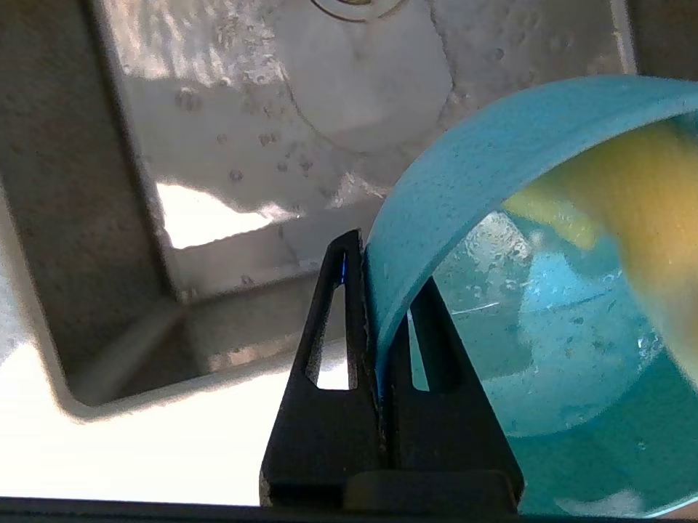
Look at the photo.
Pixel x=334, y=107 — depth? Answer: 17.4 inches
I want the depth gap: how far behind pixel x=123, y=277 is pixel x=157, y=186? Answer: 3.5 inches
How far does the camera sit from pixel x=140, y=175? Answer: 16.1 inches
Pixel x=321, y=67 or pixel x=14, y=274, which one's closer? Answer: pixel x=14, y=274
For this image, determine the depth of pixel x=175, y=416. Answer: 8.6 inches
